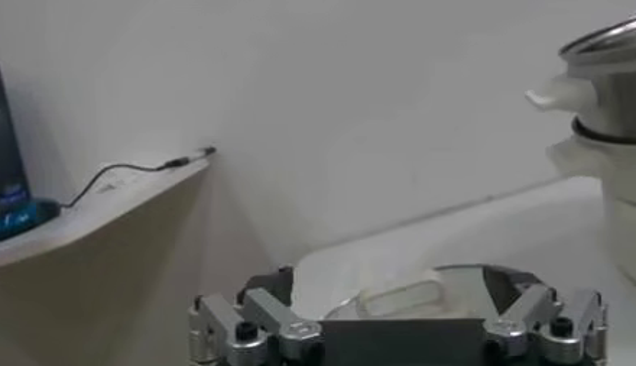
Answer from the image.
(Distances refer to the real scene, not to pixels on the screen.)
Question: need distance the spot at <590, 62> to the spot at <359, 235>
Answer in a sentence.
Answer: distance from the spot at <590, 62> to the spot at <359, 235> is roughly 50.2 centimeters

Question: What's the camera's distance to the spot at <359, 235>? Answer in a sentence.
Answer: In this image, the depth of the spot at <359, 235> is roughly 79.4 centimeters.

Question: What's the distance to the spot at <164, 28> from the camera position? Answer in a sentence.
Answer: The spot at <164, 28> appears at a camera distance of 76.8 centimeters.

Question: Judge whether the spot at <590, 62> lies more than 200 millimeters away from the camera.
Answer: Yes.

